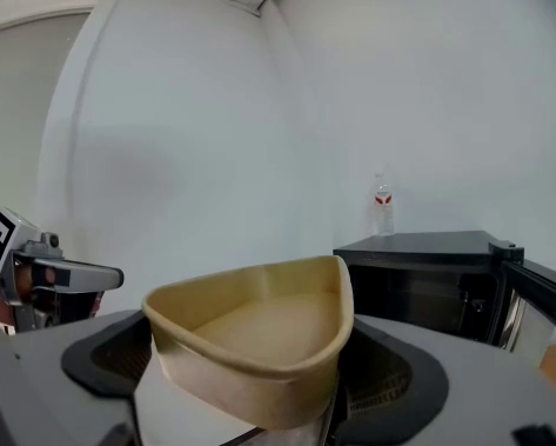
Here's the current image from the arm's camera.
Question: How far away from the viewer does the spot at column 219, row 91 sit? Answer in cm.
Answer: 65.4 centimetres.

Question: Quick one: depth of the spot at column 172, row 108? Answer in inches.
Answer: 20.5 inches.

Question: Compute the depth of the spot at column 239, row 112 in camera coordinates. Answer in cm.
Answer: 71.0 centimetres.

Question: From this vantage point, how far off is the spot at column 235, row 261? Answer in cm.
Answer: 64.1 centimetres.

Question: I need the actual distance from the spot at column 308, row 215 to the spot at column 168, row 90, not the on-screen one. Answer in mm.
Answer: 843 millimetres.

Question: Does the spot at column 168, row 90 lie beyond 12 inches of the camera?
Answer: Yes.

